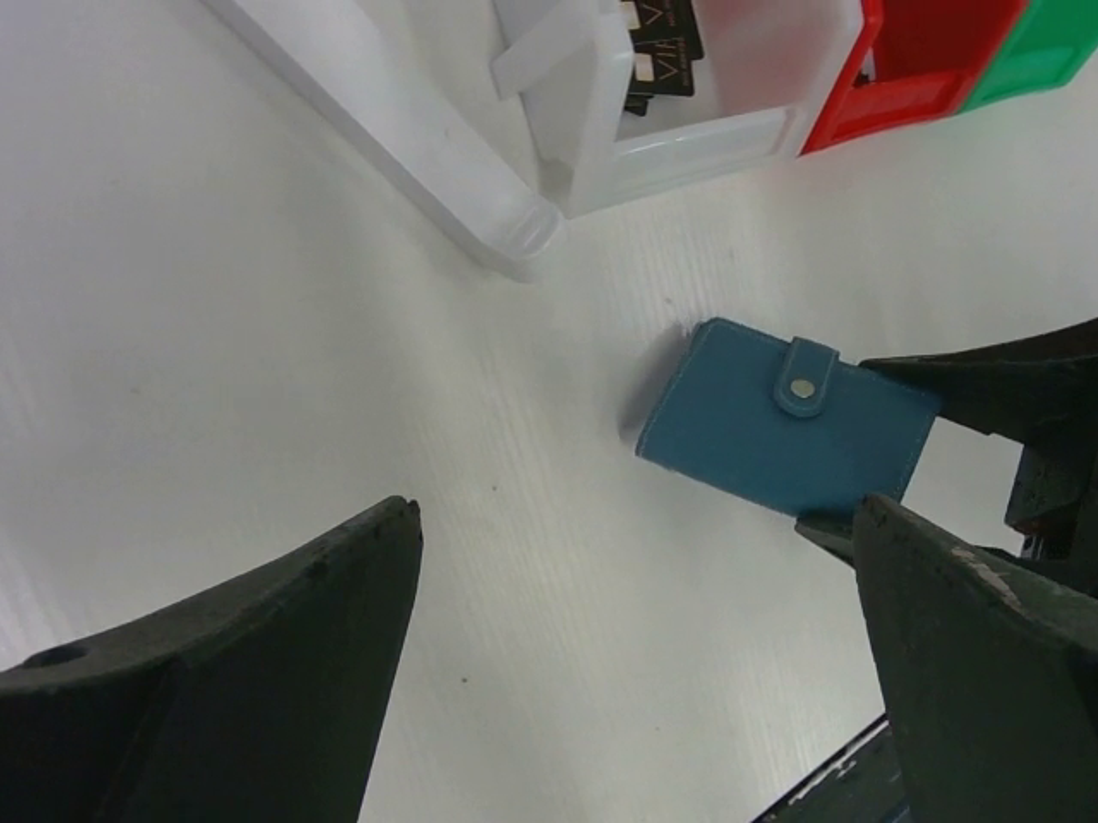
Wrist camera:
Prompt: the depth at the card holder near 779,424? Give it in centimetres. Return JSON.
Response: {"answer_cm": 30.2}

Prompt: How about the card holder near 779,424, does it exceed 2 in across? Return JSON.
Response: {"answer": true}

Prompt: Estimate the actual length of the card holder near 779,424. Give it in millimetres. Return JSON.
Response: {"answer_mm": 103}

